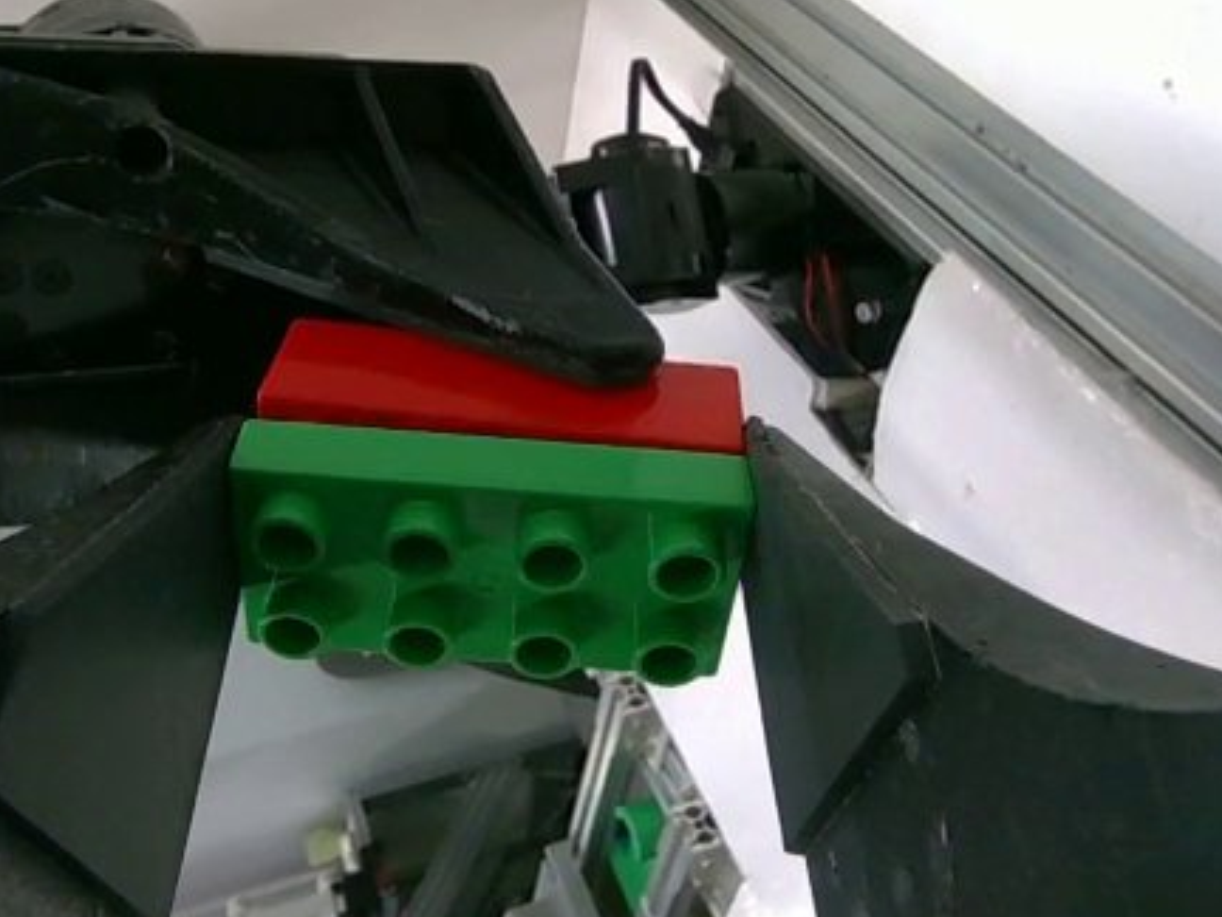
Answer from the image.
The camera's distance to the red lego at (338,372) comes out to 14.6 cm.
The physical length of the green brick at (414,547) comes to roughly 5.9 cm.
In this image, the depth of the green brick at (414,547) is roughly 13.4 cm.
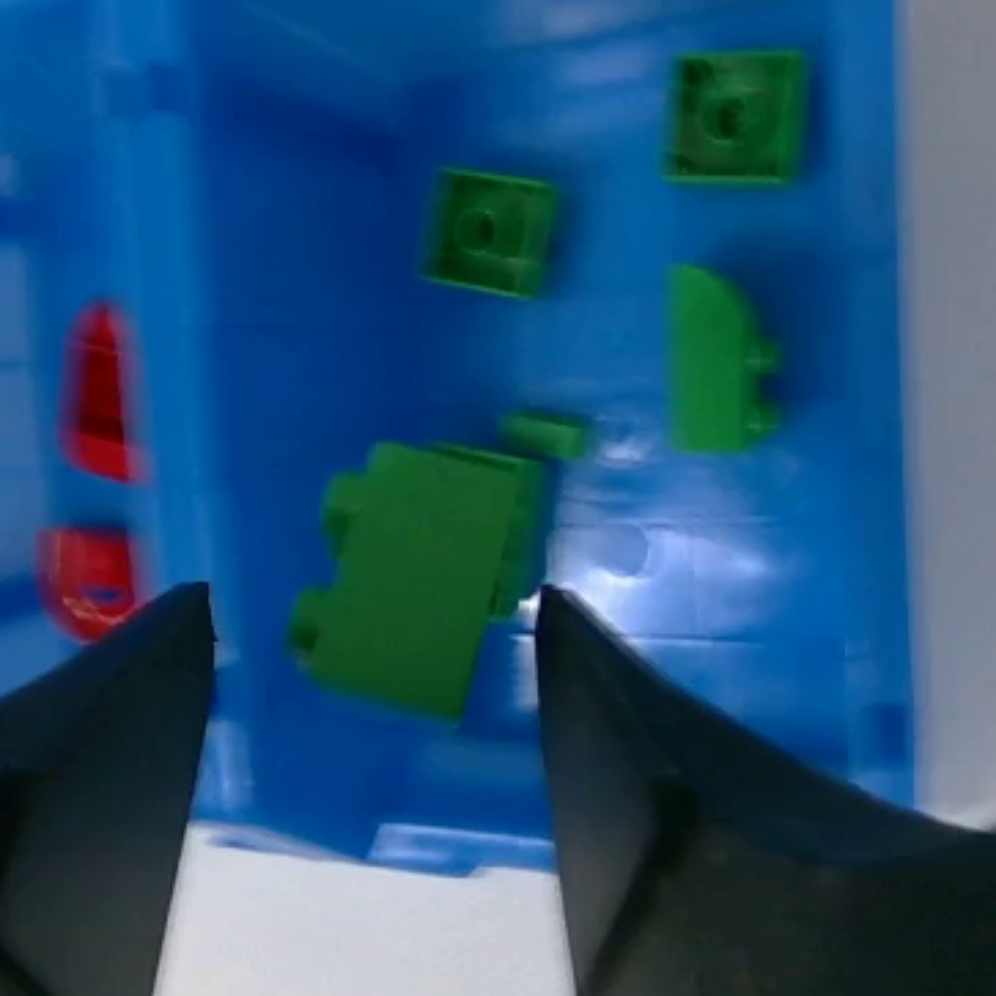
The camera's distance to the green brick at (736,100) comes out to 27.5 cm.
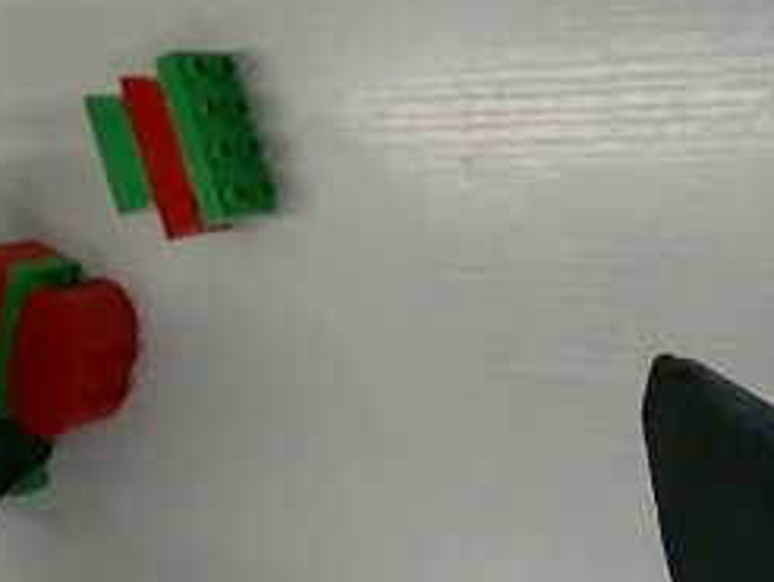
The camera's distance to the green brick at (199,83) comes out to 44.5 cm.
